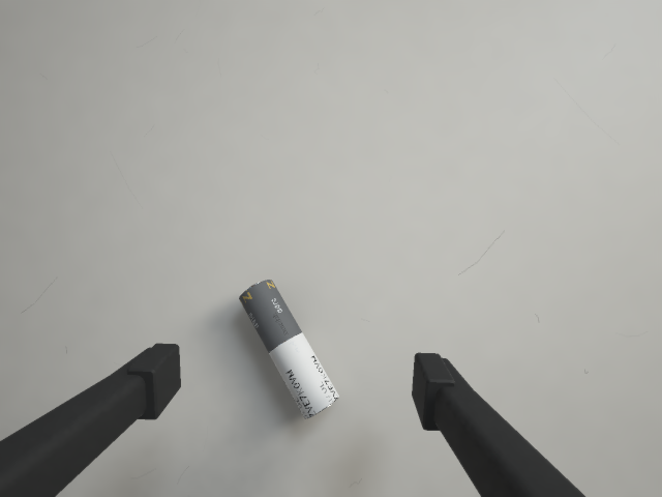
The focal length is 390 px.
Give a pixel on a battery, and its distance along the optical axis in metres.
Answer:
[289,348], 0.137 metres

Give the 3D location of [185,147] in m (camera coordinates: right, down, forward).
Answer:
(-0.065, -0.045, 0.174)

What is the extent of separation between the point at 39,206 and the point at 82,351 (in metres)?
0.072

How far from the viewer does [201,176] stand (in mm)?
170

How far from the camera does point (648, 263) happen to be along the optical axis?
5.23 inches

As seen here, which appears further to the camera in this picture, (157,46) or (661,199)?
(157,46)

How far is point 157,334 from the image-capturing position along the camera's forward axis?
16.3 centimetres

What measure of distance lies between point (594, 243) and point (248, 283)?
5.05 inches

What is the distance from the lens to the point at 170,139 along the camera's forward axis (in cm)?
17.6

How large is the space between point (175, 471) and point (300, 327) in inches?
2.93

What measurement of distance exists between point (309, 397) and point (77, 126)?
167 millimetres

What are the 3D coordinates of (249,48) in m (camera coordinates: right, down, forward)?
(-0.036, -0.090, 0.176)

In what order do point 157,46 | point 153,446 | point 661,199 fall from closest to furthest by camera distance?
point 661,199
point 153,446
point 157,46

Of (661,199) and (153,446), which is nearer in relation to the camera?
(661,199)

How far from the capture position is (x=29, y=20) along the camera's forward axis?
0.667ft

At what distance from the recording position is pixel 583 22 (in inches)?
5.88

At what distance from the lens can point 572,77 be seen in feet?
0.483

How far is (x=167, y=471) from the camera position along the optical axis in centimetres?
15.3
